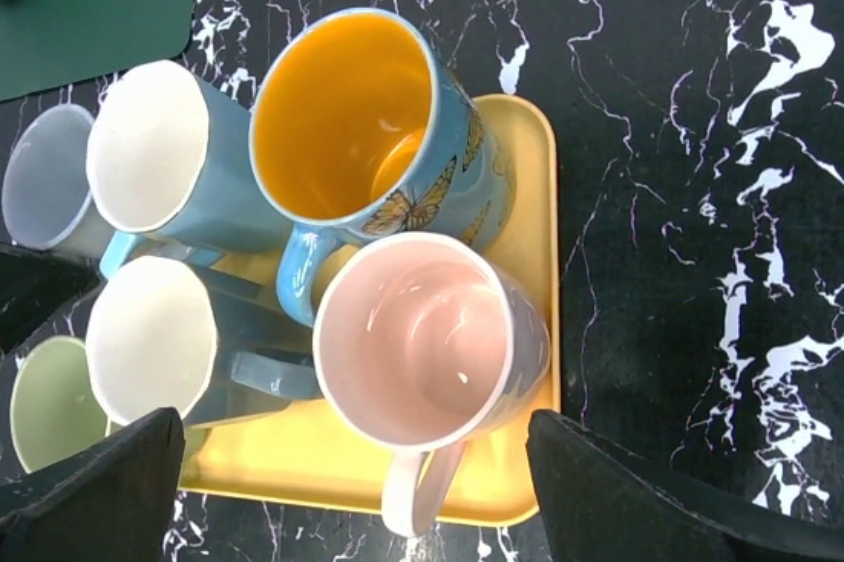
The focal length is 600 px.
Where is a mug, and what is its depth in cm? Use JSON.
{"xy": [369, 143], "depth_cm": 31.6}
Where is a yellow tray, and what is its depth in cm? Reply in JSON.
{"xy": [297, 454], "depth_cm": 36.2}
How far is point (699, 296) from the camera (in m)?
0.272
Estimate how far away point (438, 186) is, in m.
0.232
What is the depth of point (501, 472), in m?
0.304
